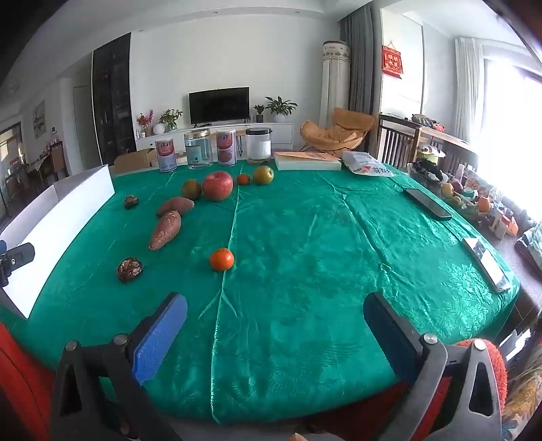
<question>Tell me the coordinates of the red apple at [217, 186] in the camera's frame of reference, where the axes are x right, y up, z backward, in cm.</question>
<answer>[-11.9, 9.9, -41.8]</answer>
